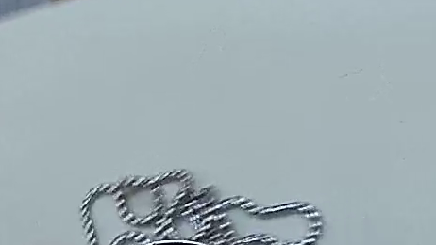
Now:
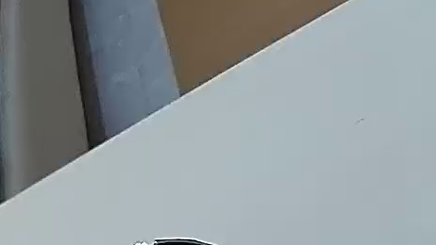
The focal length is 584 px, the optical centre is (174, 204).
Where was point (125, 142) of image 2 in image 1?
[2, 32]
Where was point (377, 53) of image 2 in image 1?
[373, 4]
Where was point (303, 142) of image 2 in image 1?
[255, 84]
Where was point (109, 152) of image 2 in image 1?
out of view
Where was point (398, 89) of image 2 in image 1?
[395, 53]
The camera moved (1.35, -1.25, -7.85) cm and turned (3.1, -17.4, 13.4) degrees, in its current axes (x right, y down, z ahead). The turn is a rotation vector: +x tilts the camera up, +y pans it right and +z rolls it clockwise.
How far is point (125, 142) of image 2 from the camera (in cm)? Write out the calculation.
In image 1: (2, 32)
Lens distortion: too large to triangulate
Depth by eye ≈ 30.4 cm
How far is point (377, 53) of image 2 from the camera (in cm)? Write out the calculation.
In image 1: (373, 4)
Lens distortion: too large to triangulate
Depth by eye ≈ 23.8 cm
